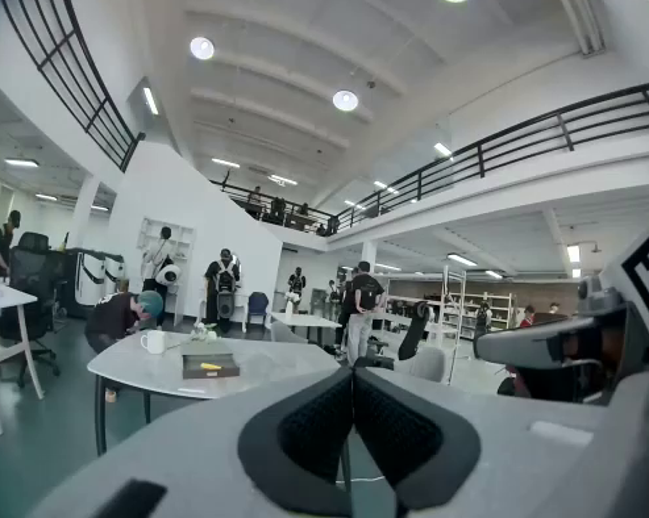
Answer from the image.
1. I want to know how far the box near column 209, row 364 is from the camera.
0.78 meters
2. Estimate the distance between the camera and point column 221, row 317.
3.48 meters
3. Compute the depth of point column 487, row 150 in camera coordinates.
2.31 meters
4. dist point column 283, row 329 to the box near column 209, row 364?
1.03 meters
5. If you measured straight from point column 487, row 150 to point column 178, row 262 with a ruler, what would you get?
5.96 meters
6. What's the camera's distance to point column 465, row 200?
2.51 meters
7. Give me the depth of point column 257, row 257.
4.57 meters
